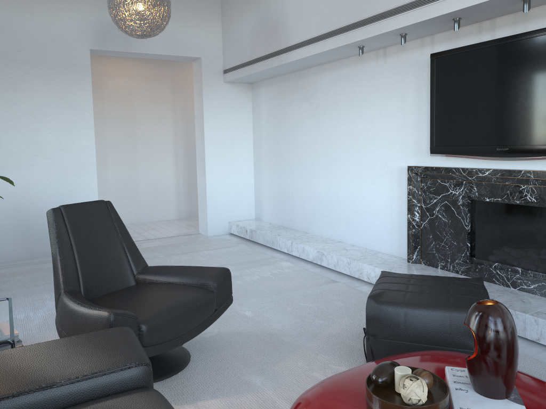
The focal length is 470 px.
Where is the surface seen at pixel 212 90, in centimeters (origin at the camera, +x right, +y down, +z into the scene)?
(-74, -116, 575)

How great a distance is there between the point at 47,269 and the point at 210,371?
8.98 ft

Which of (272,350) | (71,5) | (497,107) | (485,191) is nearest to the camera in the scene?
(272,350)

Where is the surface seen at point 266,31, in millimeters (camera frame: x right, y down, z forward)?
(-68, -1579, 4826)

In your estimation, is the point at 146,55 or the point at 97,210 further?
the point at 146,55

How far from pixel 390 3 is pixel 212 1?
9.81 feet

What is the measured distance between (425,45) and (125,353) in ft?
9.92

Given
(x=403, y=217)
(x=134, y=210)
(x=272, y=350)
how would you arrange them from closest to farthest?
1. (x=272, y=350)
2. (x=403, y=217)
3. (x=134, y=210)

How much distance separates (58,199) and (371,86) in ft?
11.1

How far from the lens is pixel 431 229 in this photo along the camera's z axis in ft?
11.7

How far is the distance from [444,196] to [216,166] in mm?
3110

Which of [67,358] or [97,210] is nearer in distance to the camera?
[67,358]

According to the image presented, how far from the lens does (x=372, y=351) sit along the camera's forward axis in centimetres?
225

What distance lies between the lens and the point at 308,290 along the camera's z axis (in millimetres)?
3559

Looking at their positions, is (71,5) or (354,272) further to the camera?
(71,5)

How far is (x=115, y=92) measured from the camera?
22.1 feet

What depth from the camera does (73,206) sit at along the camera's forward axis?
2.52m

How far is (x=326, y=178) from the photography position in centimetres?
474

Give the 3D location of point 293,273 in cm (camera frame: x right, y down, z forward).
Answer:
(18, 75, 404)

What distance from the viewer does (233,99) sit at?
5.90 m

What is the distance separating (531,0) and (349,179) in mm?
2155

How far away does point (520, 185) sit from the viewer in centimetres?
293

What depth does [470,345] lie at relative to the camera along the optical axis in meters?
2.08
